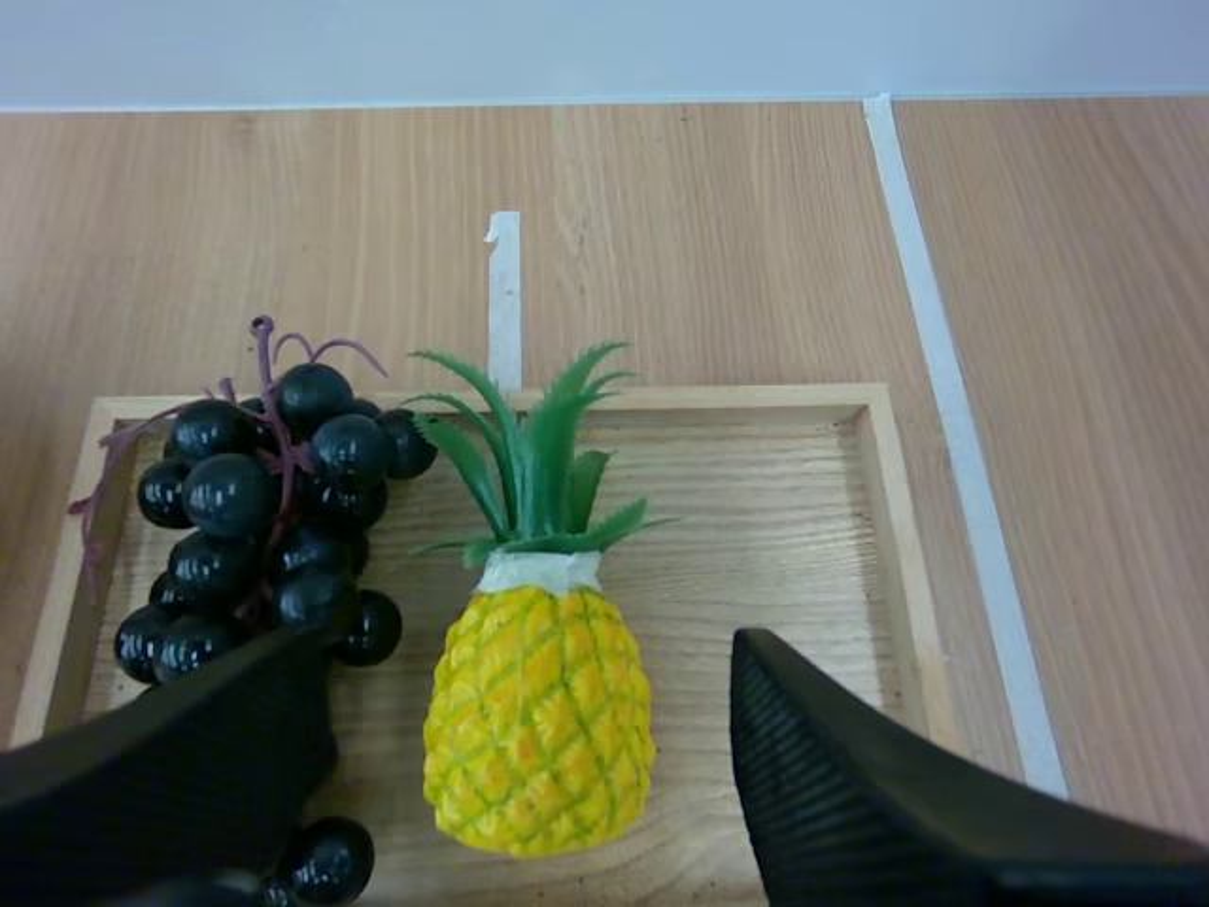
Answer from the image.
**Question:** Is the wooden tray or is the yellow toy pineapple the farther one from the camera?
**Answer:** The wooden tray.

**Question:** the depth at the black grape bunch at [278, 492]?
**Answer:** Approximately 188 millimetres.

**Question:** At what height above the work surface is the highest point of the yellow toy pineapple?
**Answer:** Approximately 70 millimetres.

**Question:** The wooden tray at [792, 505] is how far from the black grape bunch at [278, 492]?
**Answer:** Approximately 158 millimetres.

